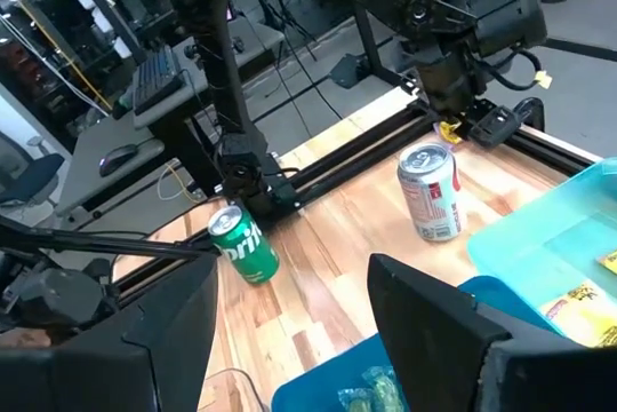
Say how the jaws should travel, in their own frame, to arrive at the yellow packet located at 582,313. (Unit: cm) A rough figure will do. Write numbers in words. Right twenty-nine centimetres; down sixteen centimetres; forward nineteen centimetres.
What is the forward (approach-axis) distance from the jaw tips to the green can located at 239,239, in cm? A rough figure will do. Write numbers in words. Thirty-seven centimetres.
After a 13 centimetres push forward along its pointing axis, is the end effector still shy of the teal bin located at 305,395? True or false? True.
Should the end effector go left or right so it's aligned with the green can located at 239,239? Left.
